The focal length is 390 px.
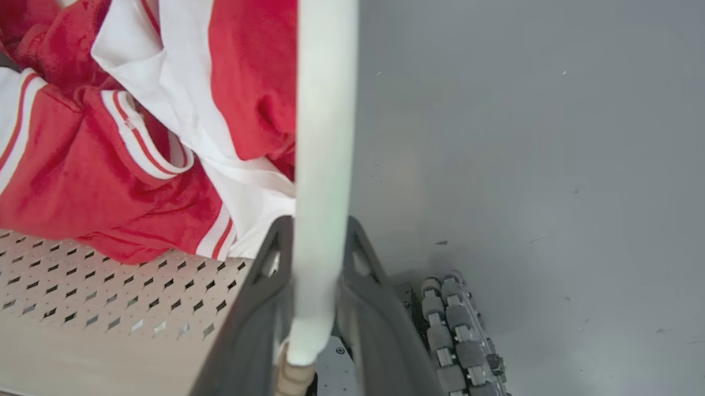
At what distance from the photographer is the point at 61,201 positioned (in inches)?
8.13

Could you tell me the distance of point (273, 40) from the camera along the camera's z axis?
0.17 metres

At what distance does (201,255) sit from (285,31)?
5.34 inches

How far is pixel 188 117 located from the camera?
0.591ft

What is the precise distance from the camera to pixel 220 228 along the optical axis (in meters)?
0.22

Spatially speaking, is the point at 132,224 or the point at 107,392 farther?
the point at 132,224

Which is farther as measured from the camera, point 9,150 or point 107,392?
point 9,150

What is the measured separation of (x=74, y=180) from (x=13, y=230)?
62 millimetres

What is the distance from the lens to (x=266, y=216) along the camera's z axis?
207mm

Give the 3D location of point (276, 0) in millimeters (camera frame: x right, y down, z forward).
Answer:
(-35, -92, 179)

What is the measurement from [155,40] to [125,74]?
0.074 ft

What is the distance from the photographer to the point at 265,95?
167 millimetres

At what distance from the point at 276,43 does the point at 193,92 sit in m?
0.04

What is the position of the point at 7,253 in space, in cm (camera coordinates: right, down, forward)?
(-20.5, 3.3, 20.8)

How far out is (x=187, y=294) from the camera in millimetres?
207

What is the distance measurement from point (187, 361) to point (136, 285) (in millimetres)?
67

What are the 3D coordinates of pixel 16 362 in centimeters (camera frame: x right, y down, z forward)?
(-14.9, 7.3, 15.4)

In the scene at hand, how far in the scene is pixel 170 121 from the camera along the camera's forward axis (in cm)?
18.5

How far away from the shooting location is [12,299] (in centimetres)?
18.5

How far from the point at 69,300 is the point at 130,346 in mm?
54
